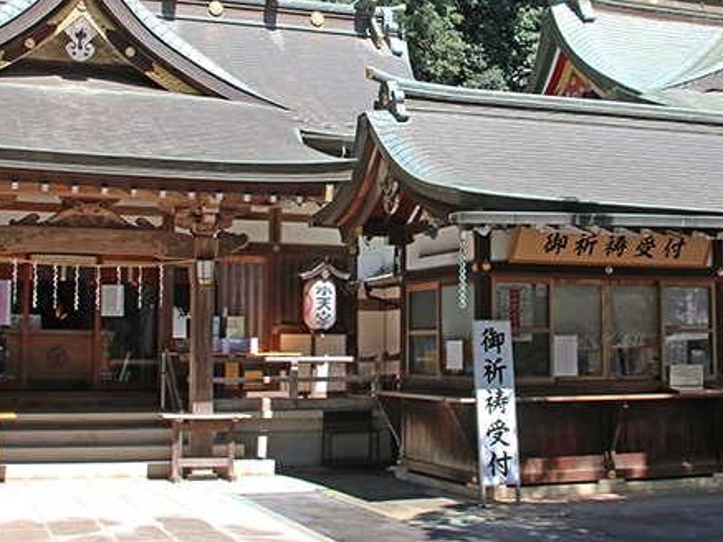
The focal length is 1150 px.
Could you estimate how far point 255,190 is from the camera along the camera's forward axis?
49.8 ft

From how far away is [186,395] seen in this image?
1813cm

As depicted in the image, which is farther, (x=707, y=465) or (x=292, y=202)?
(x=292, y=202)

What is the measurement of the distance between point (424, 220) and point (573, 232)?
212cm

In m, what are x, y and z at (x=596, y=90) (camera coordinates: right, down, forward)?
(4.66, -3.59, 22.44)

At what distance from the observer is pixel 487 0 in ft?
121

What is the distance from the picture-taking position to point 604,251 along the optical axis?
1291 centimetres

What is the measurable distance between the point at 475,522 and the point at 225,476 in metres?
4.86

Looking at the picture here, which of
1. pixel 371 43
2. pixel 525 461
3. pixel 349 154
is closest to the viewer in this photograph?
pixel 525 461

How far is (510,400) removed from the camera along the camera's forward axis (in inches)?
478

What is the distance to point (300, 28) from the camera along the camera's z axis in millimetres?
21685

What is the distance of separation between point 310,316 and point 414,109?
4724 millimetres

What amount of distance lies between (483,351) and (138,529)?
3831 millimetres

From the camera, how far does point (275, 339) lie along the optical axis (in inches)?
712

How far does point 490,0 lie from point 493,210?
26944 mm

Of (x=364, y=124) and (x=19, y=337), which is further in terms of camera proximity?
(x=19, y=337)

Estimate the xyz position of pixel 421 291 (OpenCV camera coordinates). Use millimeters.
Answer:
(744, 252, 14304)

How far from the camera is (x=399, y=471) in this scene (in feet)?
48.7

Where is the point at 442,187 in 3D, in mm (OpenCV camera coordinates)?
(822, -847, 11583)

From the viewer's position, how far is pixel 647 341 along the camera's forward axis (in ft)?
43.8

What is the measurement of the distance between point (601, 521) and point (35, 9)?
410 inches

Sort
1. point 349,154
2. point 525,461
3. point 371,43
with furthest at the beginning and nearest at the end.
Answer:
point 371,43 → point 349,154 → point 525,461

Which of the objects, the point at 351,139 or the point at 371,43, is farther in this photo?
the point at 371,43
